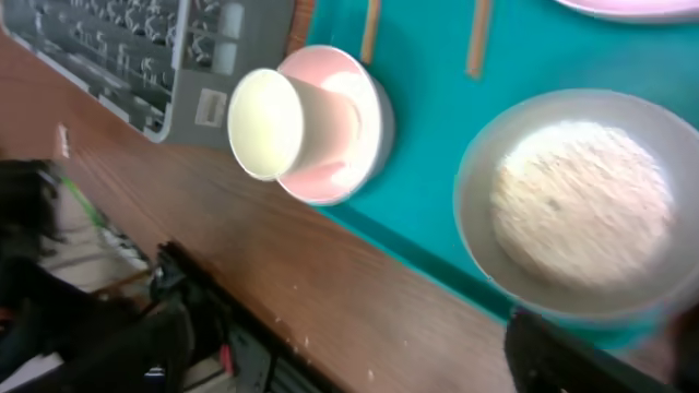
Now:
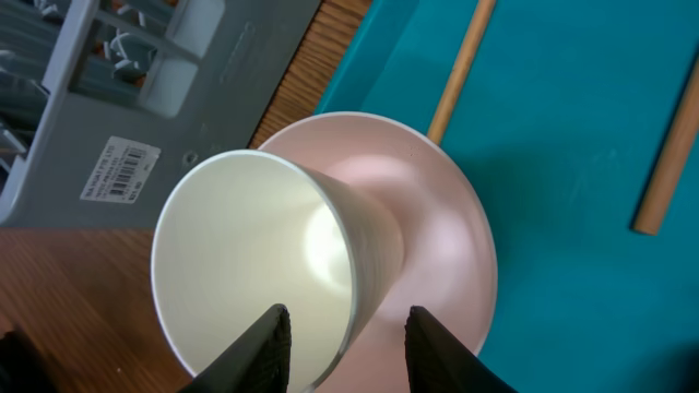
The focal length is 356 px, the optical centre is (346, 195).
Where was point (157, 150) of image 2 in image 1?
[225, 94]
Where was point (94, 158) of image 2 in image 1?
[197, 101]
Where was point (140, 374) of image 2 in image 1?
[242, 244]
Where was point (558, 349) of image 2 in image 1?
[446, 156]
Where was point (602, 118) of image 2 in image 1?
[448, 18]
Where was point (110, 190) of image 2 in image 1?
[207, 119]
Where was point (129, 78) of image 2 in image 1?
[205, 64]
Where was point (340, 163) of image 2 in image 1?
[311, 77]
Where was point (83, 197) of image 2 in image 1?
[196, 122]
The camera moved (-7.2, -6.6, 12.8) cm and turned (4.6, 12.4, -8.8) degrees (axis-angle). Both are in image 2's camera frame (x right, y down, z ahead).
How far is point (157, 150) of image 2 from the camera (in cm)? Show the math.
In image 1: (225, 94)
Lens distortion: small
Corrected for the turn = (225, 94) rotated by (-4.6, -12.4, 8.8) degrees = (152, 91)
Shift in y = 91 - 150 = -59 px
Pixels from centre = 91 - 195 = -104 px
Depth = (focal length · move down - pixels from centre · move ahead) / shift = (356 · (-6.6) - (-104) · 12.8) / (-59) = (-2349.6 - (-1331.2)) / (-59) = -1018.4 / (-59) = 17.3 cm
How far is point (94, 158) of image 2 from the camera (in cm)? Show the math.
In image 1: (197, 101)
Lens distortion: small
Corrected for the turn = (197, 101) rotated by (-4.6, -12.4, 8.8) degrees = (117, 92)
Shift in y = 92 - 158 = -66 px
Pixels from centre = 92 - 195 = -103 px
Depth = (focal length · move down - pixels from centre · move ahead) / shift = (356 · (-6.6) - (-103) · 12.8) / (-66) = (-2349.6 - (-1318.4)) / (-66) = -1031.2 / (-66) = 15.6 cm
